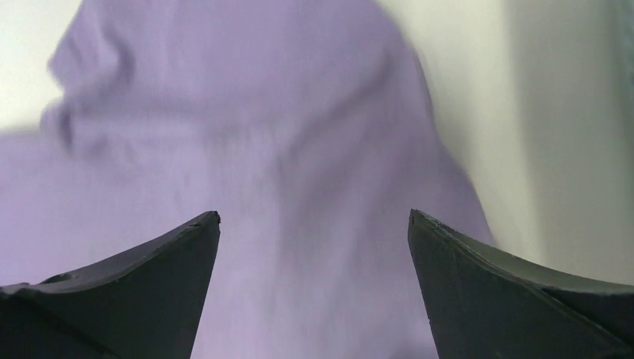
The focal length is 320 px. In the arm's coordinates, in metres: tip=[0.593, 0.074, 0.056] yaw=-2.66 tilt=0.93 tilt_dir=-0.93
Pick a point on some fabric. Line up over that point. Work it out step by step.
Fabric: at (243, 110)
Going straight down, the gripper lands at: (327, 212)
Error right in the picture ≈ -0.053 m
Error up in the picture ≈ 0.063 m
Picture right, in the arm's axes = (cos(yaw), sin(yaw)) = (cos(-2.66), sin(-2.66)) = (-0.886, -0.463)
Picture up, in the arm's axes = (-sin(yaw), cos(yaw)) = (0.463, -0.886)
Move = error right × picture right + error up × picture up = -0.053 × (-0.886, -0.463) + 0.063 × (0.463, -0.886) = (0.076, -0.031) m
Target = tip + move = (0.593, 0.074) + (0.076, -0.031) = (0.669, 0.043) m
Length of the move = √(0.076² + (-0.031)²) = 0.082 m
Lined up to begin with (within 0.02 m)? 0.082 ≥ 0.02, so no
